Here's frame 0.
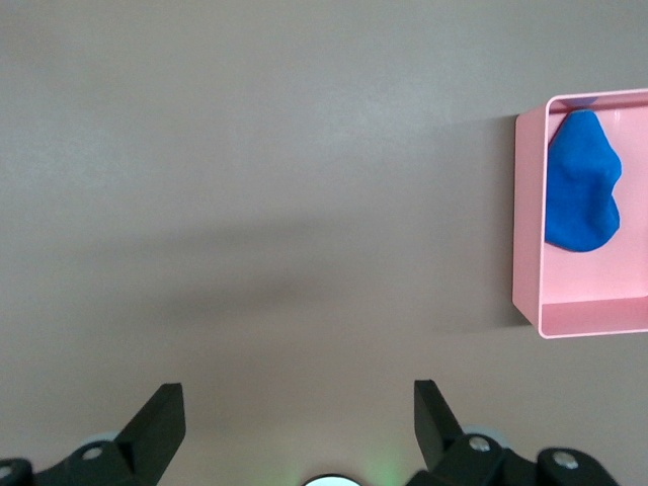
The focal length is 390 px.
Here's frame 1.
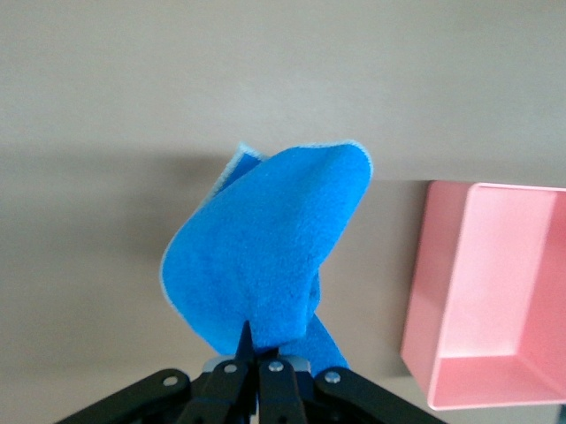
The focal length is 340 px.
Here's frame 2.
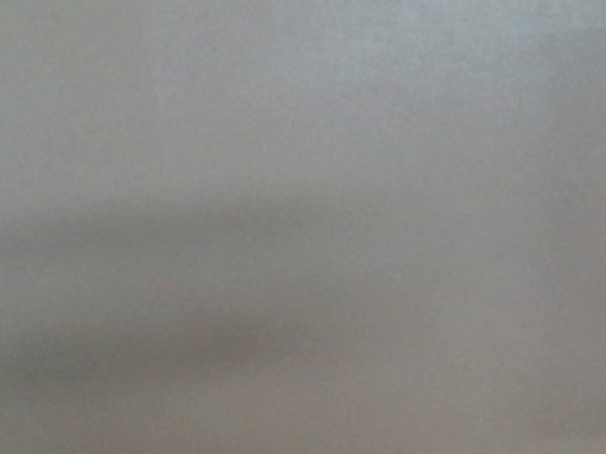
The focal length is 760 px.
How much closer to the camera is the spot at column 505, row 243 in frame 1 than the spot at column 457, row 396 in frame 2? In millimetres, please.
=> 86 mm
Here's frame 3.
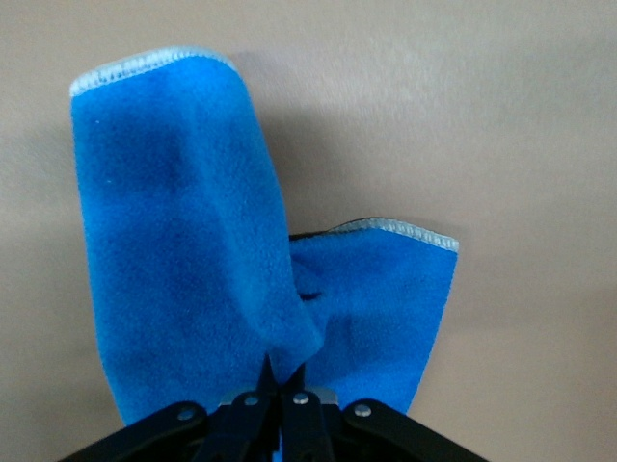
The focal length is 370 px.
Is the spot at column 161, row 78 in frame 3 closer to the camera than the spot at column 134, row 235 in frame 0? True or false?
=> true
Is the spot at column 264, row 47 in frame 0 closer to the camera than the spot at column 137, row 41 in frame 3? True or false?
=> false
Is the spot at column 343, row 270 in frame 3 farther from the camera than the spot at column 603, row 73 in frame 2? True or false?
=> false
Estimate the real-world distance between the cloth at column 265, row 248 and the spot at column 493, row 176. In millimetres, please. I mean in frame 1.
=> 501 mm
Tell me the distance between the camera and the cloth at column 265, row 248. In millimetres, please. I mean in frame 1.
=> 145 mm
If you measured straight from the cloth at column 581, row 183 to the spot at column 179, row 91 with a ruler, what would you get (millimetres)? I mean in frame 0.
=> 591 mm
